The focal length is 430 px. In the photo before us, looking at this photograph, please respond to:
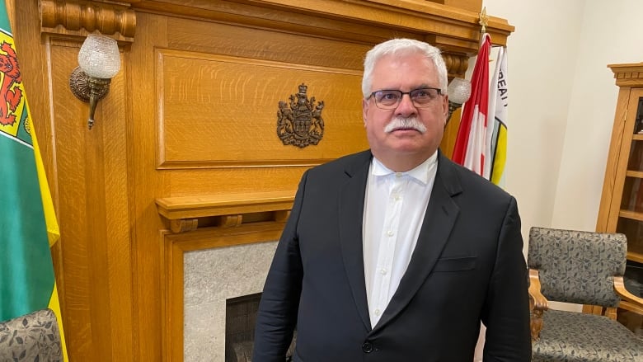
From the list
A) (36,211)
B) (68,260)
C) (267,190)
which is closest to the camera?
(36,211)

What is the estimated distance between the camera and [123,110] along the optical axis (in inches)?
62.1

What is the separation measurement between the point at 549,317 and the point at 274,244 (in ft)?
5.19

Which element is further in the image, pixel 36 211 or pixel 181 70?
pixel 181 70

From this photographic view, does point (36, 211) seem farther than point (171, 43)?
No

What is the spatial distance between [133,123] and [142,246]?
0.49 metres

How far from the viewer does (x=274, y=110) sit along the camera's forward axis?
195 cm

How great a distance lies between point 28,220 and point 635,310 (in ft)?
9.75

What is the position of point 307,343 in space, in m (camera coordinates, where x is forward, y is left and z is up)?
(1.13, 0.04, -0.43)

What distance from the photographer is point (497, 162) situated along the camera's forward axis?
240cm

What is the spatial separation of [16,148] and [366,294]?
1083 mm

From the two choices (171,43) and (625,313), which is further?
(625,313)

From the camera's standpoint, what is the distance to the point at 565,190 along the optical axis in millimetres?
3314

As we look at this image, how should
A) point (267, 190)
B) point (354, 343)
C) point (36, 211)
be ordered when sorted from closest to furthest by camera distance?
point (354, 343) → point (36, 211) → point (267, 190)

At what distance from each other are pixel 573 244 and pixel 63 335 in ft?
8.34

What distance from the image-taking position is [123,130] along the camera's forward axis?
159 cm

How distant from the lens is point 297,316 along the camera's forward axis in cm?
128

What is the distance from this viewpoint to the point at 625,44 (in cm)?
296

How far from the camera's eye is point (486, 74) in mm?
2264

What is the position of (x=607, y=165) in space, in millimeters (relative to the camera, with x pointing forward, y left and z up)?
(2729, -1825, 100)

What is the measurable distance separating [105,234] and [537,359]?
2042mm

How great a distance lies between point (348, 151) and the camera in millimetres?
2221

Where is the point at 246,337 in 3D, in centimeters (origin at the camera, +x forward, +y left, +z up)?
(221, 38, -81)
